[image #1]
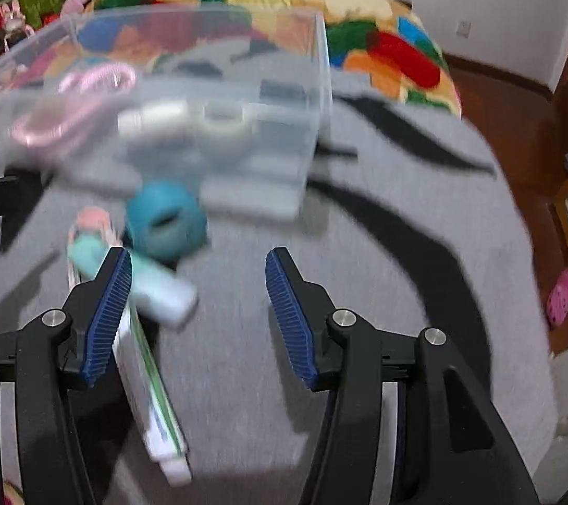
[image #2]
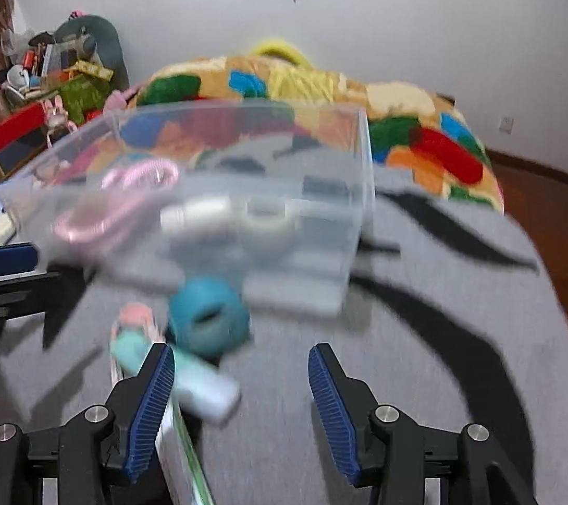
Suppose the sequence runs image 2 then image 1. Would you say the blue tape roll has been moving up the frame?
yes
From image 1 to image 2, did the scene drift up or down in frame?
down
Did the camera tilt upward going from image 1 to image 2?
yes
